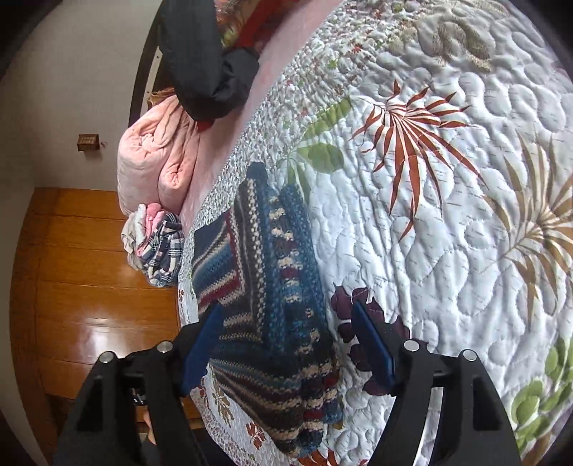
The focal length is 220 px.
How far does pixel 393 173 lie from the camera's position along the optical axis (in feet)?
0.403

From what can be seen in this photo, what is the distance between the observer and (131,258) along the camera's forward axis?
87.6cm

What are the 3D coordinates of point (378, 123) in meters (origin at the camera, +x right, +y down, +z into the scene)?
(0.065, -0.085, 0.129)

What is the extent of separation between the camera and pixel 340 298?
152 mm

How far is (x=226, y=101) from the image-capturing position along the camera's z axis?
344 mm

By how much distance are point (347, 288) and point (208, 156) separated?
0.628 m

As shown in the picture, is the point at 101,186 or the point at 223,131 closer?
the point at 223,131

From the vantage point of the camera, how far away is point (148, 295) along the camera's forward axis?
179.9cm

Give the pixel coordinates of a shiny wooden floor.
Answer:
[89,286]

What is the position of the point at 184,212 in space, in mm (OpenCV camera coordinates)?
(-446, -136, 891)

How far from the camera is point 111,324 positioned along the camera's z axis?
57.23 inches

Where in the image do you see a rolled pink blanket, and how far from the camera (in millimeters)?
(157, 161), 705 millimeters

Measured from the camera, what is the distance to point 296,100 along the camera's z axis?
8.39 inches

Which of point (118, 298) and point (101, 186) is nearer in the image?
point (118, 298)

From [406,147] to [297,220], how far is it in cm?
10.7

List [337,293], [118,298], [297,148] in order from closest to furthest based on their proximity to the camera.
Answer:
[337,293] → [297,148] → [118,298]

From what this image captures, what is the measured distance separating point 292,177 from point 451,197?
15.1cm

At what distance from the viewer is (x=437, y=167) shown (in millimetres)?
96

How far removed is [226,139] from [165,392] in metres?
0.513
